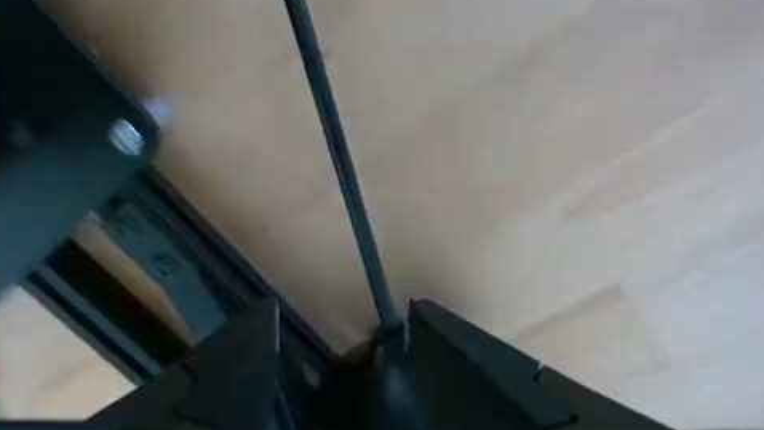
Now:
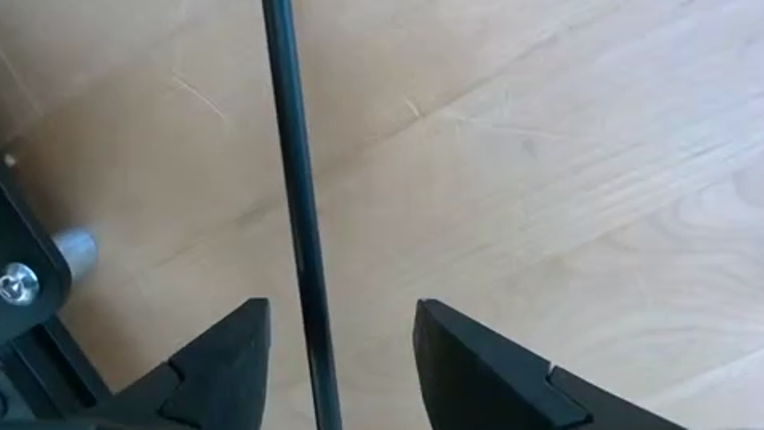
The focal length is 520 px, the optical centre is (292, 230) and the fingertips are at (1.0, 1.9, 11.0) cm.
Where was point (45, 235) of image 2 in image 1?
[138, 103]
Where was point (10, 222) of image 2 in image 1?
[114, 99]
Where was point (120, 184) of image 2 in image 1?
[179, 57]
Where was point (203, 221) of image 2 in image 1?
[245, 73]
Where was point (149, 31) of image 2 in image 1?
out of view
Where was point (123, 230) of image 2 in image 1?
[188, 90]
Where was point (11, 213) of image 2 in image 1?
[112, 89]
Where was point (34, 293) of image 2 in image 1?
[140, 146]
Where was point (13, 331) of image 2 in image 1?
[130, 174]
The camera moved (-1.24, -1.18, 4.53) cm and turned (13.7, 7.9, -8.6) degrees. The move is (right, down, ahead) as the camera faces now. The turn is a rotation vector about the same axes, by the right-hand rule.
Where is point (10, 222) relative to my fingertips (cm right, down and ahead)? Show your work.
Same point in image 1: (114, 99)
Lens distortion: small
Without the rotation = (114, 99) rotated by (-13.7, -7.9, 8.6) degrees = (51, 191)
Shift in x = 51 - 10 = 41 px
Pixels from centre = 51 - 292 = -241 px
Depth = (focal length · move right - pixels from centre · move ahead) / shift = (520 · (-1.24) - (-241) · 4.53) / 41 = (-644.8 - (-1091.73)) / 41 = 446.93 / 41 = 10.9 cm
Right of the camera = (x - centre x) · depth / focal length = (10 - 292) · 10.9 / 520 = -5.9 cm
Down from the camera = (y - centre y) · depth / focal length = (222 - 230) · 10.9 / 520 = -0.2 cm
From the fingertips = (right, down, depth) - fingertips = (-5.9, -0.2, 10.9) - (1.0, 1.9, 11.0) = (-6.9, -2.1, -0.1) cm
Would the fingertips close on that exact spot? no
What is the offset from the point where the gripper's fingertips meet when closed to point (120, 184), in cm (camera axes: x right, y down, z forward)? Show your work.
Same point in image 1: (179, 57)
Lens distortion: small, but there's too little parallax to triangulate reliably
Depth ≈ 13.2 cm
Right of the camera = (x - centre x) · depth / focal length = (120 - 292) · 13.2 / 520 = -4.4 cm
Down from the camera = (y - centre y) · depth / focal length = (184 - 230) · 13.2 / 520 = -1.2 cm
From the fingertips = (right, down, depth) - fingertips = (-4.4, -1.2, 13.2) - (1.0, 1.9, 11.0) = (-5.4, -3.1, 2.2) cm
Would the fingertips close on that exact spot? no
